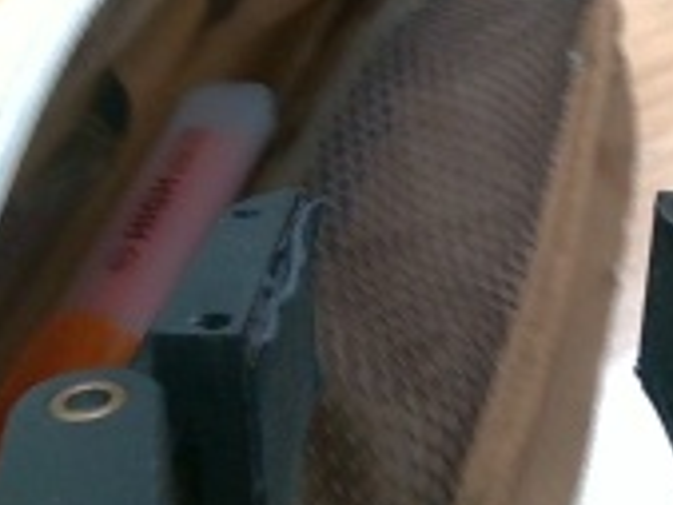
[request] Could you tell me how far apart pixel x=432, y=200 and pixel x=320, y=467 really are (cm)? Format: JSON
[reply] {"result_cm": 6.3}
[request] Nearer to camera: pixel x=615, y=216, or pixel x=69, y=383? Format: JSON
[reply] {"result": "pixel x=69, y=383"}
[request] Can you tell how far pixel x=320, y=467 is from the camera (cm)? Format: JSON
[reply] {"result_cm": 13.4}
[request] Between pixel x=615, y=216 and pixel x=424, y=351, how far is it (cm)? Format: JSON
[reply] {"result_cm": 8.9}
